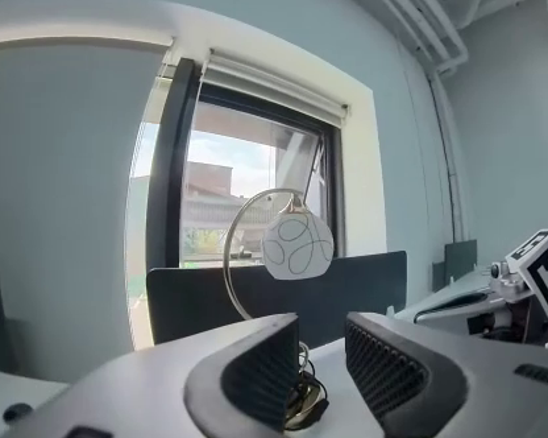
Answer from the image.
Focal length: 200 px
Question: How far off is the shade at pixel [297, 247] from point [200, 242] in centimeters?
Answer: Approximately 59.8 cm

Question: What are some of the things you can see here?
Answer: Lamp, window, dark panel, gripper, pipes, wall

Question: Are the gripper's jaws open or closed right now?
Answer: Open

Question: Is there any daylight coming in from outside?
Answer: Yes, daylight is coming in from outside.

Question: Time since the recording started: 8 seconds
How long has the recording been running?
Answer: The recording has been running for 8 seconds.

